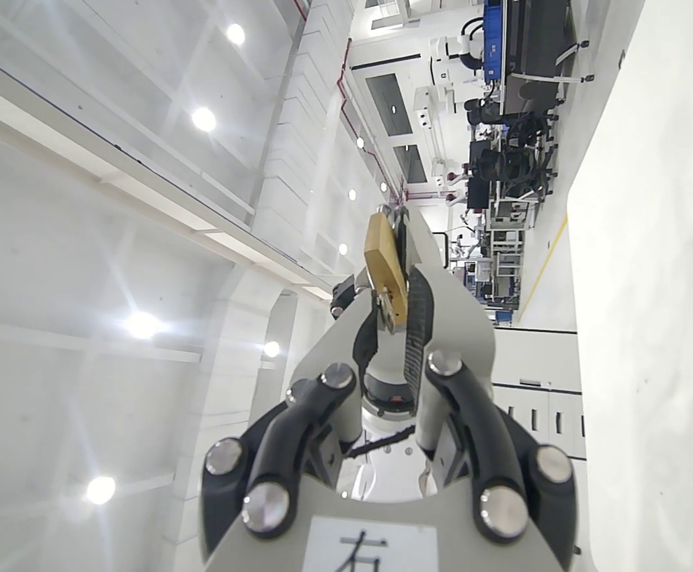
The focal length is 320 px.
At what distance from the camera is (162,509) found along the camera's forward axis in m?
3.407

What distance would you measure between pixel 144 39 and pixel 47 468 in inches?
145.36

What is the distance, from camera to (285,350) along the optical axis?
4.570m

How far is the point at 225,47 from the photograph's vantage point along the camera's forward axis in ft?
11.799

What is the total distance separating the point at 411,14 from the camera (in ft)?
16.541

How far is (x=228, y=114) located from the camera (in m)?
3.716

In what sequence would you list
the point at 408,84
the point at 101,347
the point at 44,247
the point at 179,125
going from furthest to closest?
the point at 408,84 > the point at 179,125 > the point at 101,347 > the point at 44,247

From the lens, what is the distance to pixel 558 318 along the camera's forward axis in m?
3.311

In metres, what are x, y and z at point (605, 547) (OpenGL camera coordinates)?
(0.330, -0.336, -0.355)

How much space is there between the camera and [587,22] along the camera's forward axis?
8.026 ft

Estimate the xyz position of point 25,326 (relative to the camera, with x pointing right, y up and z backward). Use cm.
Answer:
(-232.4, -29.0, -233.0)

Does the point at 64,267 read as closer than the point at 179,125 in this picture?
Yes

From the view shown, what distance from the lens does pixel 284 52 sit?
440.0 centimetres

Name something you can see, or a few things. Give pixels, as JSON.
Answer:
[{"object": "small silver key", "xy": [385, 303]}]

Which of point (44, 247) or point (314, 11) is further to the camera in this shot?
point (314, 11)

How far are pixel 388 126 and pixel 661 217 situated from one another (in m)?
6.813

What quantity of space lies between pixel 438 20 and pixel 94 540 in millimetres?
7795

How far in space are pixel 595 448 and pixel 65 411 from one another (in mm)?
3521
